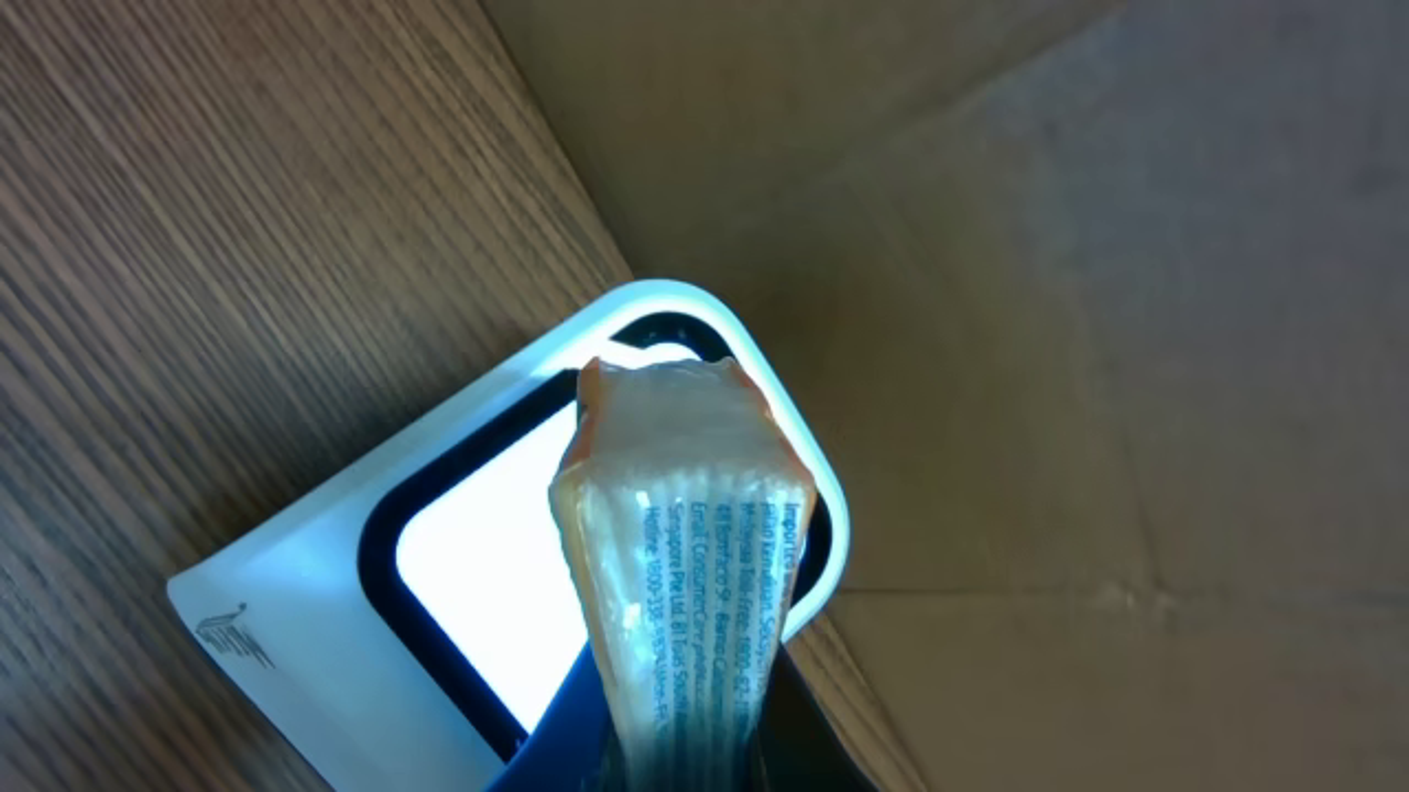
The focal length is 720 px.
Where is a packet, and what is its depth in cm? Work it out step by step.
Location: (683, 493)
Opposite edges: (573, 574), (793, 574)
Apparent size = 793 − 573 = 220 px
Physical size ≈ 2.0 cm
Depth = focal length × physical size / apparent size = 720 × 2.0 / 220 = 6.5 cm
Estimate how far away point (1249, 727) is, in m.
0.202
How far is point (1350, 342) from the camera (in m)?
0.146
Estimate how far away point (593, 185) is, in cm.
25.0
